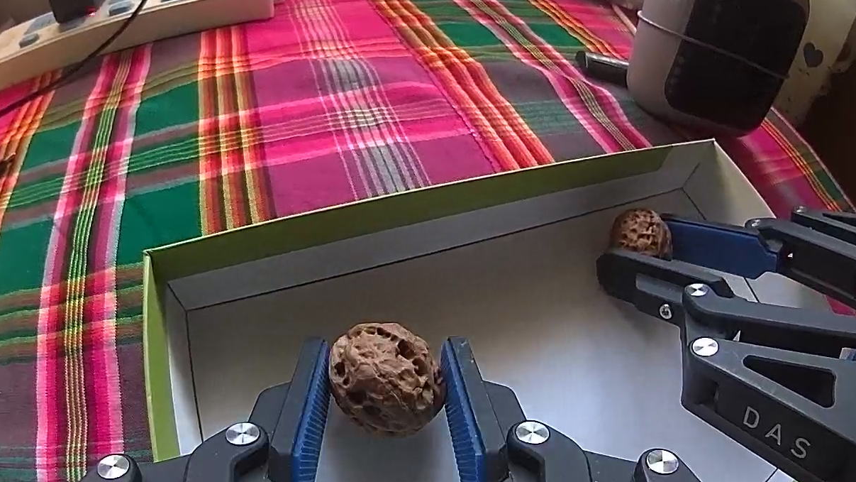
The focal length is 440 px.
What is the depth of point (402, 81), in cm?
22.1
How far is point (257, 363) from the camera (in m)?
0.128
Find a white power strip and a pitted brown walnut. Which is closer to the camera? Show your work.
White power strip: pixel (117, 13), depth ≈ 23.3 cm
Pitted brown walnut: pixel (385, 378), depth ≈ 10.0 cm
Depths: 10.0 < 23.3
Answer: pitted brown walnut
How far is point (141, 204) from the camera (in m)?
0.164
